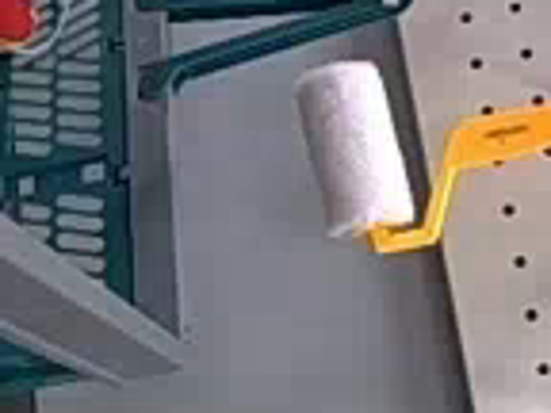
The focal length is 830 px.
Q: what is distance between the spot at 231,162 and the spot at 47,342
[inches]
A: 11.0 inches or so.
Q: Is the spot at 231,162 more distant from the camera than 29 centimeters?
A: yes
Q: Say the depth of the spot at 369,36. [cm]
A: The depth is 51.1 centimeters.
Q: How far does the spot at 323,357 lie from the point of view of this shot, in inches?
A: 19.2 inches, roughly.
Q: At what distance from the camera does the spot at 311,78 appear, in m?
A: Roughly 0.396 meters from the viewpoint.
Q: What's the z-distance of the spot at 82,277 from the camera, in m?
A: Maybe 0.231 meters.
